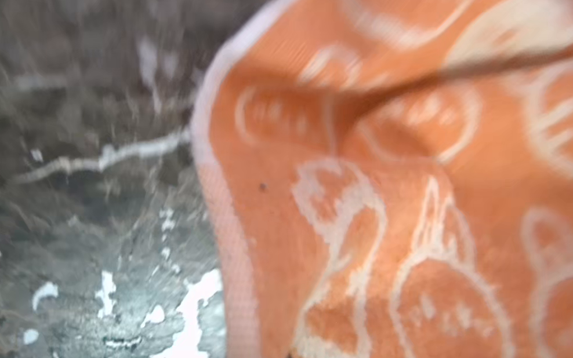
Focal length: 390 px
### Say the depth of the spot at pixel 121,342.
17.9 cm

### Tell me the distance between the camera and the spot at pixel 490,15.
15.2 cm

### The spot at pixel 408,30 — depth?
14.1 cm

